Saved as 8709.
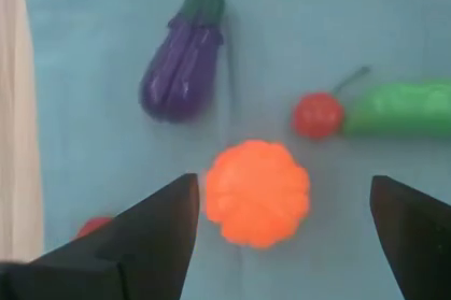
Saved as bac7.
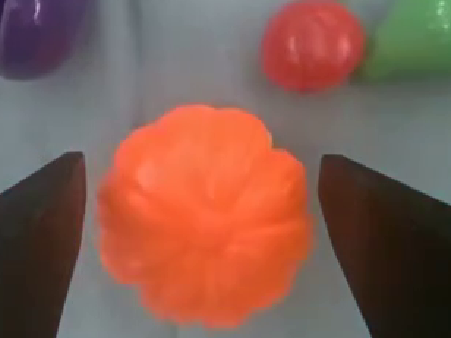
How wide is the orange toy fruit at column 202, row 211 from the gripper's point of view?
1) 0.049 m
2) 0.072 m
1)
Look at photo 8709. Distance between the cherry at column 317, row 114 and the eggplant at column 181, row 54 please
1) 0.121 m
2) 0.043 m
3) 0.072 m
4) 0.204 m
3)
